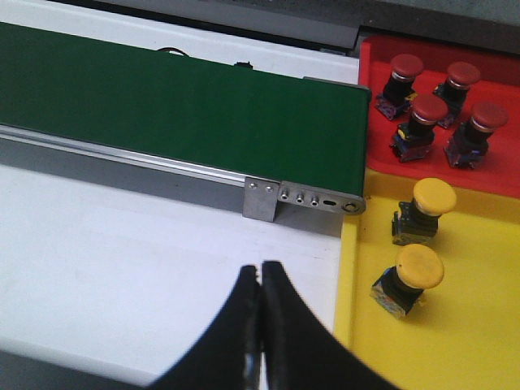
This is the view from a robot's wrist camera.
Suppose the image is mirrored across its vertical midline. Is the yellow tray located at column 457, row 341 then right or left of centre?
=> left
If this picture were rotated 90 degrees clockwise, which of the red button located at column 407, row 65 or the yellow button located at column 419, row 266 would be further left?
=> the yellow button
When a scanner sweeps this picture from top to bottom, does it reach the yellow button located at column 419, row 266 later than the red button located at column 407, row 65?
=> yes
Does a leftward nudge carry the yellow button located at column 419, row 266 toward the centre or away from the centre of the image?
=> toward the centre
